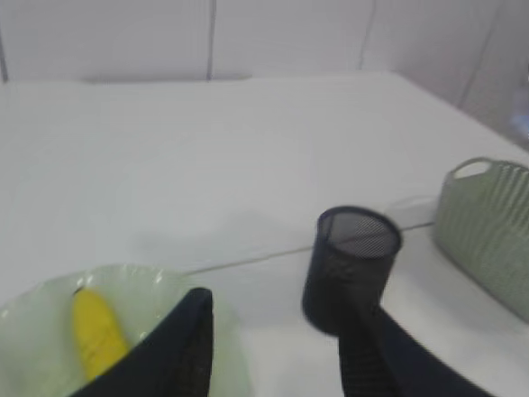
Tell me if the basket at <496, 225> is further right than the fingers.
Yes.

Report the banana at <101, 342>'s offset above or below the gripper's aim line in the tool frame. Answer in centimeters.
For the arm to point straight at the banana at <101, 342>, its up/down shift in the tool frame is 16.2 centimeters down.

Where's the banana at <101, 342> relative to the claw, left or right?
left

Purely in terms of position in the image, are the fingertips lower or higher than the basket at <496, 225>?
In the image, the fingertips appear lower than the basket at <496, 225>.

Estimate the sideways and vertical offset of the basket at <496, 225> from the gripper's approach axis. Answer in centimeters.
You'd move 23.9 centimeters to the right and 12.4 centimeters down.

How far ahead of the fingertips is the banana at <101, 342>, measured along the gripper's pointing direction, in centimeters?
19.2 centimeters or so.

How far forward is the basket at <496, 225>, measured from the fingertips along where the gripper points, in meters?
The basket at <496, 225> is 0.340 meters ahead.

